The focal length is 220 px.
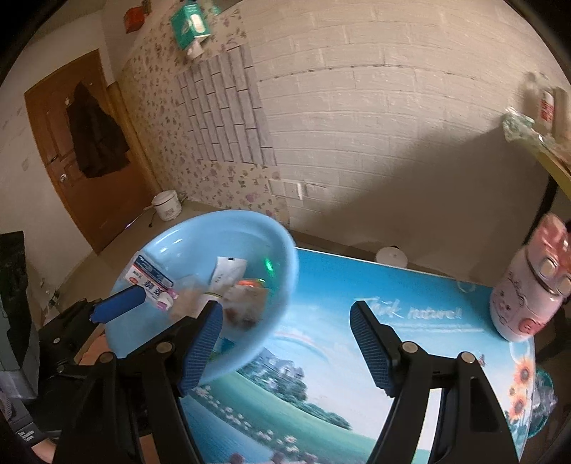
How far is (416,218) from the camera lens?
0.707 metres

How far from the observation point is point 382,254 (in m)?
0.749

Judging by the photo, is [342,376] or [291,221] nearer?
[342,376]

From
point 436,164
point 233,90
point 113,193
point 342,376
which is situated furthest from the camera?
point 113,193

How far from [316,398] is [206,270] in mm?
253

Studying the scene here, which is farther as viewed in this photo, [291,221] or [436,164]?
[291,221]

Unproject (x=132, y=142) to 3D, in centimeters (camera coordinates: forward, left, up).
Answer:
(160.8, 154.2, 102.5)

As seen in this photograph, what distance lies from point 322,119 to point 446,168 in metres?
0.459

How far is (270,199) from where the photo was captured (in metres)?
1.139

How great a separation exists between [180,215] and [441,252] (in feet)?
6.136

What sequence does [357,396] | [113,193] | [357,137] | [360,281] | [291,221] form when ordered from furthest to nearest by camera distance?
1. [113,193]
2. [291,221]
3. [357,137]
4. [360,281]
5. [357,396]

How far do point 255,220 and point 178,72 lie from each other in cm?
121.5

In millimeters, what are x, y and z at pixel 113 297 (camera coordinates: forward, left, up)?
(138, 147, -44)

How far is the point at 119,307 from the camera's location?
5.57 inches

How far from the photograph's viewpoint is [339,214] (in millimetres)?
931

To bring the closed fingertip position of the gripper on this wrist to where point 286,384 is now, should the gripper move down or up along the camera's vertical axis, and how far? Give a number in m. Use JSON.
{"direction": "down", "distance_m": 0.115}

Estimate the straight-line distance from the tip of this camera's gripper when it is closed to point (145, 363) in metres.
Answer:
0.088

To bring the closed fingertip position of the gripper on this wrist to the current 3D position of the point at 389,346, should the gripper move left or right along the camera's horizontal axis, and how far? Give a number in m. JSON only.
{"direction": "right", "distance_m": 0.040}

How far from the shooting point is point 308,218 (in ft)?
3.498

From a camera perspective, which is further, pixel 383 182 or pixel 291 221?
pixel 291 221

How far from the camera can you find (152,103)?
3.741 feet

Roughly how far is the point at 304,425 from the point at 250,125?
102.4 centimetres

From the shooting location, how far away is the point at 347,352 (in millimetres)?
219

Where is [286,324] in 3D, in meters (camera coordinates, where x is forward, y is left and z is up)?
(0.262, 0.000, -0.100)

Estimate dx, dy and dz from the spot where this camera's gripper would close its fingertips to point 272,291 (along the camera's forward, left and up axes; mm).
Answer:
(128, 17, -20)

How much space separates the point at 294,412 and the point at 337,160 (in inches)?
30.79

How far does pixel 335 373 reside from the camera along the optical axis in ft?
0.665
